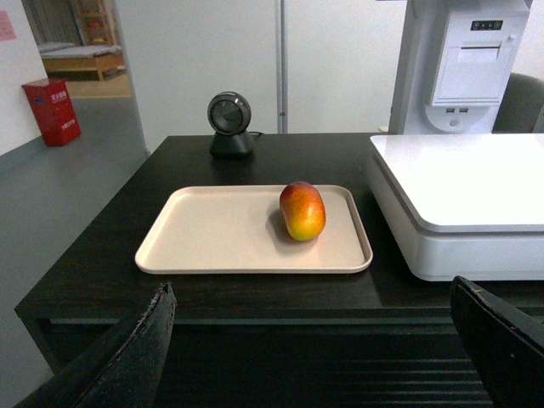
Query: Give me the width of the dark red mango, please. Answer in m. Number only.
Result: 0.057
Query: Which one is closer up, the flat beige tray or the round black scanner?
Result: flat beige tray
